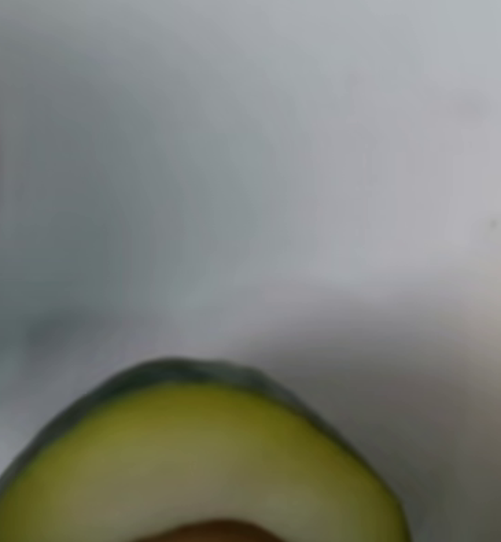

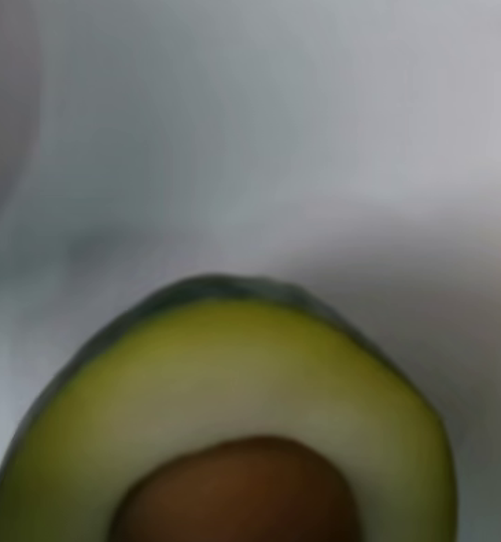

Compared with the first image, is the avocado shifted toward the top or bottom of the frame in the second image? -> Top
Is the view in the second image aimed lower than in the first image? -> Yes
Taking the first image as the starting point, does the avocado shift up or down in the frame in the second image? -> Up
